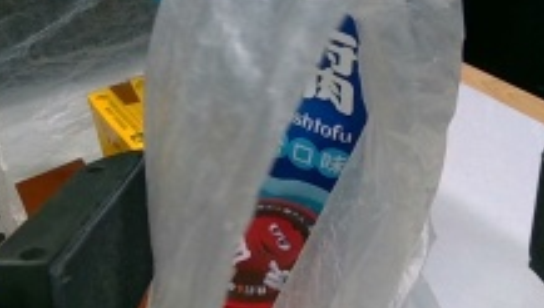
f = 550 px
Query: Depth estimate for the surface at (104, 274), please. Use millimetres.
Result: 77 mm.
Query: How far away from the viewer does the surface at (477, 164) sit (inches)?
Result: 16 in.
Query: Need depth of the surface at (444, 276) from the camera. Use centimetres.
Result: 31 cm.
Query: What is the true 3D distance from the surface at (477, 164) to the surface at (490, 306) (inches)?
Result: 5 in.
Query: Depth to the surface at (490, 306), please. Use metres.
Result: 0.30 m.
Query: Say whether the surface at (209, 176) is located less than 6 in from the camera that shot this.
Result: Yes.
